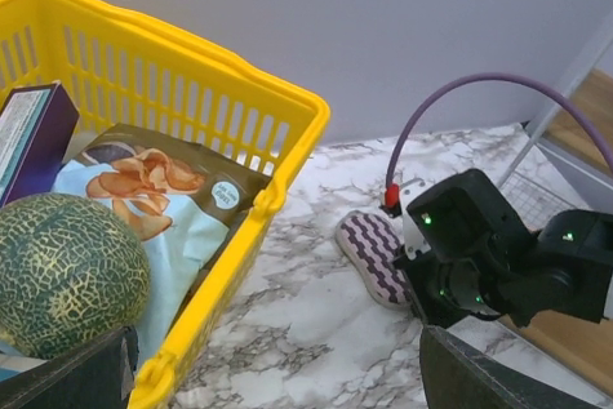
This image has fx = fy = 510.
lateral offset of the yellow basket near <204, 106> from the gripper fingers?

For the yellow basket near <204, 106>: 8.6 centimetres to the left.

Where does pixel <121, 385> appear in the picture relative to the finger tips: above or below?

In the picture, pixel <121, 385> is below the finger tips.

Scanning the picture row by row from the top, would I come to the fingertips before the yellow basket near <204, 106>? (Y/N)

N.

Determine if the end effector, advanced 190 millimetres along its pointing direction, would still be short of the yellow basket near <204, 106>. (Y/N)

Y.

